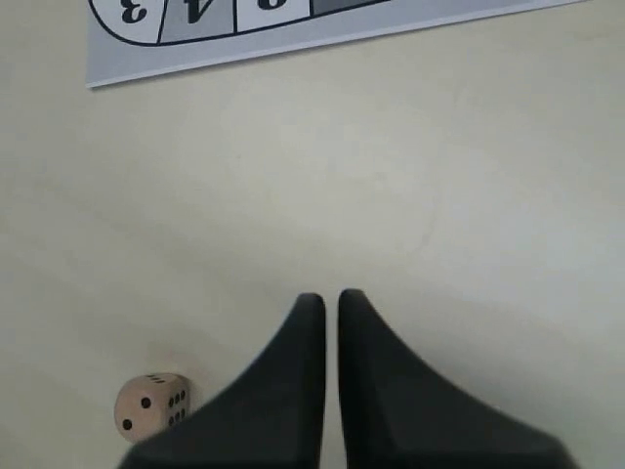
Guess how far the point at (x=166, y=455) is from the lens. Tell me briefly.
The point at (x=166, y=455) sits 52 millimeters from the camera.
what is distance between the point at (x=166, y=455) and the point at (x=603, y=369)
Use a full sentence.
The point at (x=166, y=455) and the point at (x=603, y=369) sit about 236 millimeters from each other.
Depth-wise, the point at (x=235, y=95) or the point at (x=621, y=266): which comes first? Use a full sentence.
For the point at (x=235, y=95) versus the point at (x=621, y=266), closer to the camera is the point at (x=621, y=266).
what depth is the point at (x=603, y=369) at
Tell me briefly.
The depth of the point at (x=603, y=369) is 227 millimeters.
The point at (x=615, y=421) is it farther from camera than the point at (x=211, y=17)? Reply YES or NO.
NO
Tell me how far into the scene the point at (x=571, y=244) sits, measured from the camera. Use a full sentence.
The range from the camera to the point at (x=571, y=244) is 235 millimeters.
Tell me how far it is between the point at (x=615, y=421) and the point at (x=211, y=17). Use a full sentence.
From the point at (x=615, y=421) to the point at (x=211, y=17) it is 300 millimeters.
